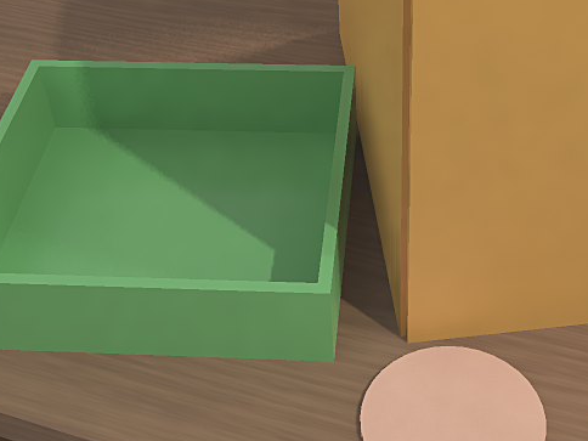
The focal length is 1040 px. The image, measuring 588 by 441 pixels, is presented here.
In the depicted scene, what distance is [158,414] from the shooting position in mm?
589

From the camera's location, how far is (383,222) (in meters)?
0.65

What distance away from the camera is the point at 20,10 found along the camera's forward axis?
2.981ft

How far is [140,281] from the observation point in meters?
0.58

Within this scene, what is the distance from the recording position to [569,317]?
61.0cm

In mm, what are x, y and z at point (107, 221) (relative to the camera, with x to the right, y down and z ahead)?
(-124, 1, 702)

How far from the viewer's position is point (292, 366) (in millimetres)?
607

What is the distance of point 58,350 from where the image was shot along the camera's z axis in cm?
62.6

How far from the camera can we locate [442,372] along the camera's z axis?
0.59m

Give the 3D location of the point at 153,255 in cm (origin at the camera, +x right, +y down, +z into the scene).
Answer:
(-9.0, 2.2, 67.5)

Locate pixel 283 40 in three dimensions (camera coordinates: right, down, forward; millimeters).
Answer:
(-9, -147, 852)

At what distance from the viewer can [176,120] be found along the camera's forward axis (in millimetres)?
763
